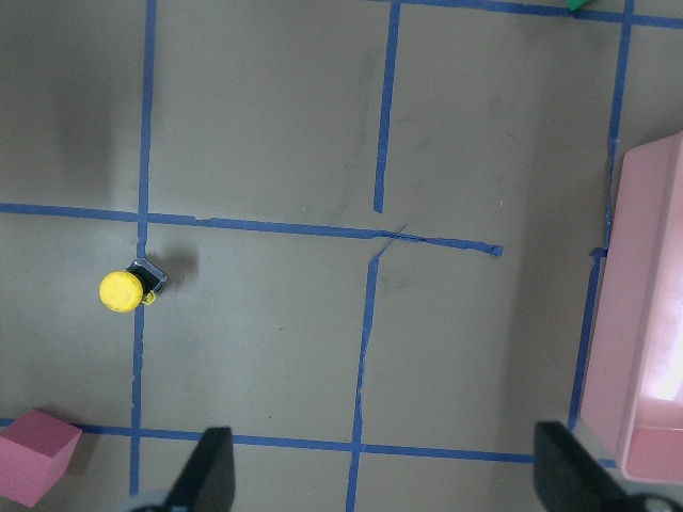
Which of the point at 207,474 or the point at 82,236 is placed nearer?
the point at 207,474

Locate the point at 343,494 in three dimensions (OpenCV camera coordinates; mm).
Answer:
(0, 268, 559)

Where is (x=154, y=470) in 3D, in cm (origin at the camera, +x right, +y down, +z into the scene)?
(-21.1, 23.9, 55.3)

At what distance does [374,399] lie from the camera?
1.790 ft

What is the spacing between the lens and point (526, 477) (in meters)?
0.56

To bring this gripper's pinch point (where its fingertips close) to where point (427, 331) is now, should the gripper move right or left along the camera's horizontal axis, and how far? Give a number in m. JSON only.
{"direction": "right", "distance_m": 0.079}

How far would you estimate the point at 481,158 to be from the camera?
1.688 feet

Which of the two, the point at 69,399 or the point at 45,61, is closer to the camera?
the point at 45,61

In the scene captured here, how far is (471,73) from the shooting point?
1.650 ft

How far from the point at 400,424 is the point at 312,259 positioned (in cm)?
20.8

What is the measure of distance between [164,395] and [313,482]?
192 millimetres

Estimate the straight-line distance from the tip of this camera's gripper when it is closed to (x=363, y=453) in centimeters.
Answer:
42.5

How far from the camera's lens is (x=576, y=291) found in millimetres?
534

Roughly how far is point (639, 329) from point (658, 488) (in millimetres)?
252

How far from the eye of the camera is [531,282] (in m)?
0.53

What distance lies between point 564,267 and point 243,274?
1.121ft

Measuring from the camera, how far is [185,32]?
0.49 meters

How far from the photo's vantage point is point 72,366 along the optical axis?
53.8 cm

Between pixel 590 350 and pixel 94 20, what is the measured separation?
0.62 m

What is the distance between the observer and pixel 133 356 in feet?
1.76

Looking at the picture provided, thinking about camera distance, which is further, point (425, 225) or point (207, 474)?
point (425, 225)

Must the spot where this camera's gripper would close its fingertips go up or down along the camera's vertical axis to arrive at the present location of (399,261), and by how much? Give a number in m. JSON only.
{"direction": "up", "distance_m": 0.053}

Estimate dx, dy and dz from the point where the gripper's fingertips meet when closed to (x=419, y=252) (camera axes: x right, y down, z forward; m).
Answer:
(0.069, -0.064, 0.365)

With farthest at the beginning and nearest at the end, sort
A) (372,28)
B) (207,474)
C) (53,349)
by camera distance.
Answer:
(53,349)
(372,28)
(207,474)

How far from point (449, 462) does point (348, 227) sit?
0.943 ft

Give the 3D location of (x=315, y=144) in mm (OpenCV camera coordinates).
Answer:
(-28, -117, 510)

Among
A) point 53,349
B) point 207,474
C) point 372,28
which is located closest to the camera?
point 207,474
